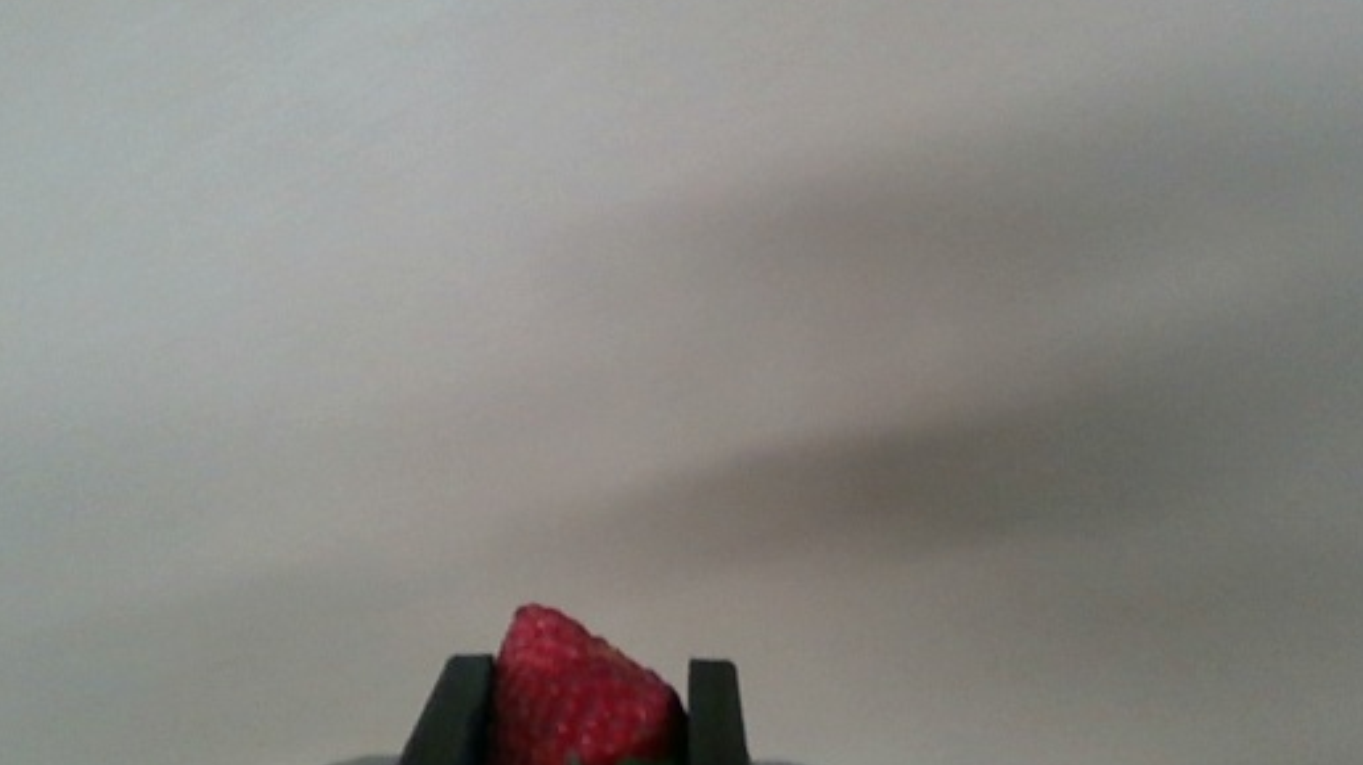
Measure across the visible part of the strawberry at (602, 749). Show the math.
True size: about 2.6 cm
Endpoints: (488, 749), (684, 749)
Apparent size = 684 - 488 = 196 px
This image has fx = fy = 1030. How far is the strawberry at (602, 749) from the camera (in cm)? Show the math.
Depth = focal length * true size / apparent size = 1030 * 2.6 / 196 = 13.7 cm
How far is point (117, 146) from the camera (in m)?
0.271
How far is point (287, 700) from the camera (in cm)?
30.4
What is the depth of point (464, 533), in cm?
28.9
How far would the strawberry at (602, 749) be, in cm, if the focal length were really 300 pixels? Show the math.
Depth = focal length * true size / apparent size = 300 * 2.6 / 196 = 4.0 cm
